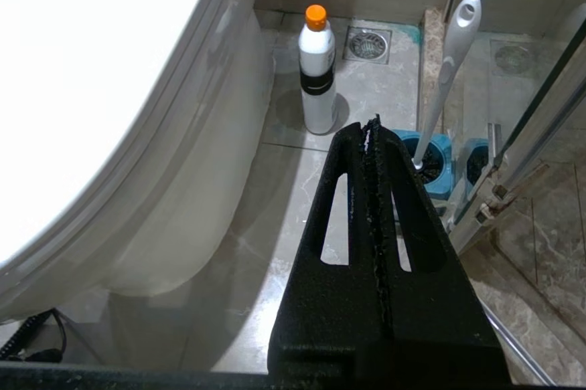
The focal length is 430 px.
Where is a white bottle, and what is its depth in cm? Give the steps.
Location: (317, 74)
Endpoints: (299, 70), (334, 69)
Size in pixels = √((334 - 299)² + (70 - 69)²) = 35 px
Actual size ≈ 5.5 cm
Depth = focal length · actual size / size in pixels = 430 · 5.5 / 35 = 67.6 cm
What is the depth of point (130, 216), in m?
0.382
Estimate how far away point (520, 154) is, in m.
0.359
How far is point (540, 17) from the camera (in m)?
0.354
